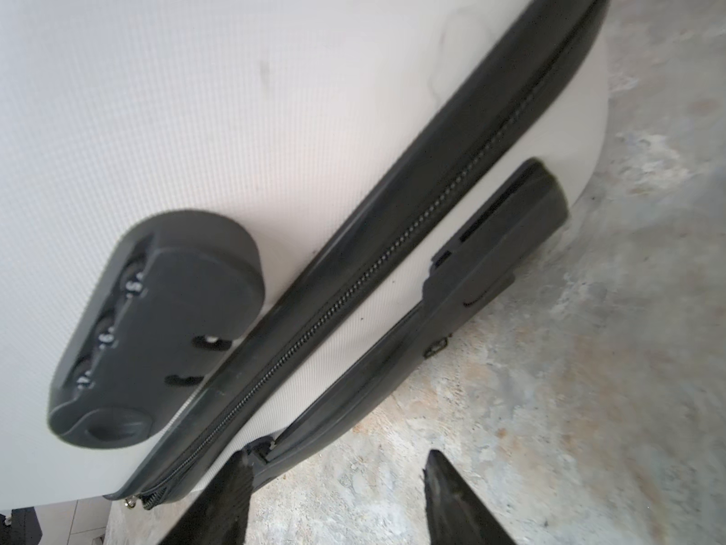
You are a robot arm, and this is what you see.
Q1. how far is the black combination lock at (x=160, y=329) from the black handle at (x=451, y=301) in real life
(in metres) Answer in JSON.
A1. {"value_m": 0.091}

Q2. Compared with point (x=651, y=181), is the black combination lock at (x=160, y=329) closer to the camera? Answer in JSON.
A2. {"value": true}

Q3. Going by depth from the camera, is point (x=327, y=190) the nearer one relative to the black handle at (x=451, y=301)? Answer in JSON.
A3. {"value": true}

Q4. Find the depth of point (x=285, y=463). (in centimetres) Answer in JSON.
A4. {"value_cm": 14.7}

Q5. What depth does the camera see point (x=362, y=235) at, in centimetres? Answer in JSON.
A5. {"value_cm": 8.5}

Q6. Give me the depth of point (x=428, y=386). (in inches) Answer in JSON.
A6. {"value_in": 7.2}

